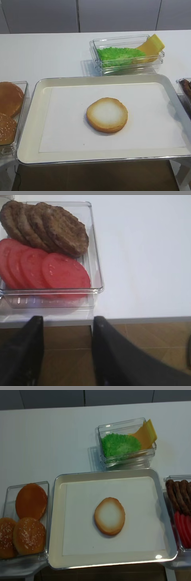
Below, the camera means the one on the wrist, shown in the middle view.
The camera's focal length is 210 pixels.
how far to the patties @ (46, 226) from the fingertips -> roughly 22.4 centimetres
